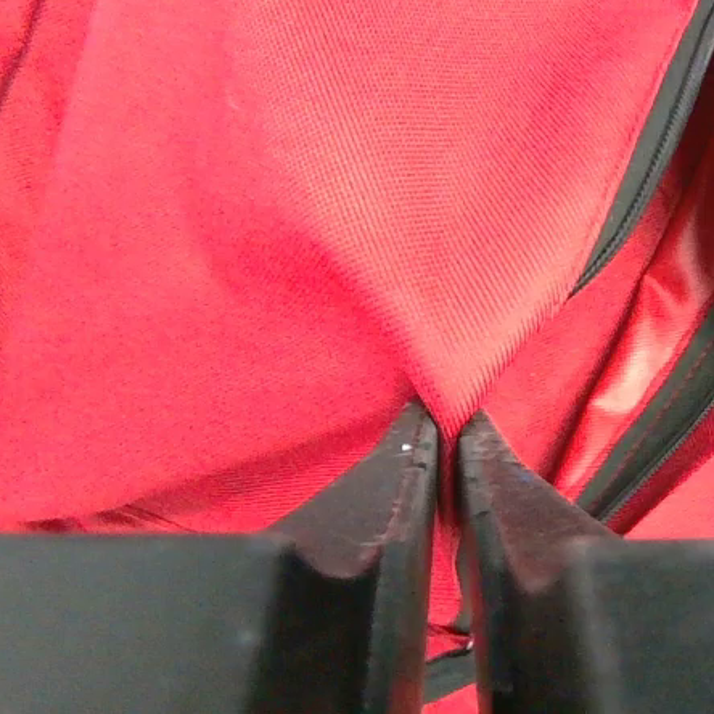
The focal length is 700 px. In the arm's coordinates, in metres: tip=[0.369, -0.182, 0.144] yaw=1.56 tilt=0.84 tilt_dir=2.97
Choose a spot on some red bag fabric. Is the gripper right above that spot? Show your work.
Red bag fabric: at (235, 176)
Where the gripper would land: (446, 417)
Error right in the image ≈ -0.049 m
Error up in the image ≈ 0.057 m
Image right, in the arm's axes = (cos(yaw), sin(yaw)) = (cos(1.56), sin(1.56)) = (0.011, 1.000)
Image up, in the arm's axes = (-sin(yaw), cos(yaw)) = (-1.000, 0.011)
Move = error right × image right + error up × image up = -0.049 × (0.011, 1.000) + 0.057 × (-1.000, 0.011) = (-0.058, -0.048) m
New position = tip + move = (0.369, -0.182) + (-0.058, -0.048) = (0.311, -0.230) m
Distance to move = √((-0.058)² + (-0.048)²) = 0.075 m
Lined up (within 0.02 m)? 0.075 ≥ 0.02, so no
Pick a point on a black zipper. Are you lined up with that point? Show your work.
Black zipper: at (666, 123)
Where the gripper would land: (446, 417)
Error right in the image ≈ 0.057 m
Error up in the image ≈ 0.069 m
Image right, in the arm's axes = (cos(yaw), sin(yaw)) = (cos(1.56), sin(1.56)) = (0.011, 1.000)
Image up, in the arm's axes = (-sin(yaw), cos(yaw)) = (-1.000, 0.011)
Move = error right × image right + error up × image up = 0.057 × (0.011, 1.000) + 0.069 × (-1.000, 0.011) = (-0.068, 0.058) m
New position = tip + move = (0.369, -0.182) + (-0.068, 0.058) = (0.301, -0.124) m
Distance to move = √((-0.068)² + 0.058²) = 0.089 m
Lined up (within 0.02 m)? 0.089 ≥ 0.02, so no
